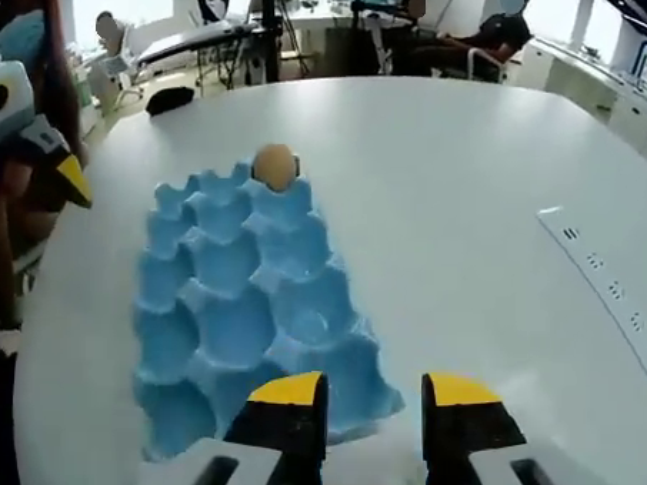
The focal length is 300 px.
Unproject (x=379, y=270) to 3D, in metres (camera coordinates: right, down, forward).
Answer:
(0.043, 0.022, 0.231)

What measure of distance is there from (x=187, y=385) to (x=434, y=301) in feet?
0.58

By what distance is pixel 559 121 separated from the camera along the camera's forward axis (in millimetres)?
473

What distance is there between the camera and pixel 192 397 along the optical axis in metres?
0.14

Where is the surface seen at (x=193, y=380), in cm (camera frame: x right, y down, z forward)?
(-7.4, 7.4, 14.2)

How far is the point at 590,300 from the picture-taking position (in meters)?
0.19

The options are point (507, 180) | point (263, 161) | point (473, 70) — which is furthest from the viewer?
point (473, 70)

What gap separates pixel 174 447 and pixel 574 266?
0.35 metres

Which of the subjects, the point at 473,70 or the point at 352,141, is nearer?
the point at 352,141

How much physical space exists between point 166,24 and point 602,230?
4954 millimetres

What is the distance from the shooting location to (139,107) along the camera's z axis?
255.4 centimetres

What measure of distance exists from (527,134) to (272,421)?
0.55 metres

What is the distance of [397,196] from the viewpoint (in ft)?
0.96

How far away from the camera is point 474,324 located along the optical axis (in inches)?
7.62

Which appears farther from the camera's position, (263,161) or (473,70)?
(473,70)

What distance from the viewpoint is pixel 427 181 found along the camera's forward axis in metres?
0.31

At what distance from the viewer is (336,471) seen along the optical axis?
111 mm

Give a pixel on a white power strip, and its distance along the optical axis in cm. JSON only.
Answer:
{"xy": [609, 298], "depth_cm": 19.0}
